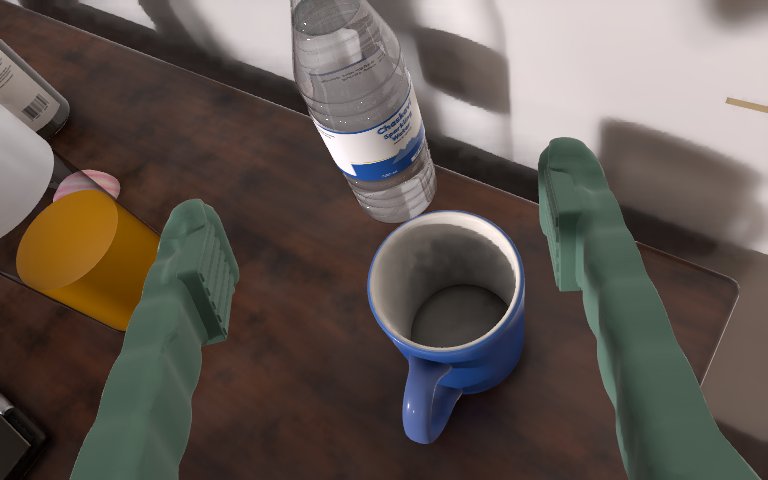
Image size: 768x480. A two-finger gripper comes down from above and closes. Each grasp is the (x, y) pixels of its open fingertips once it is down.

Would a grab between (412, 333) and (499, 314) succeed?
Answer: No

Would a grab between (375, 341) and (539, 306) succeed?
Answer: Yes

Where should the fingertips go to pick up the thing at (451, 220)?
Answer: [[377, 346], [539, 300]]

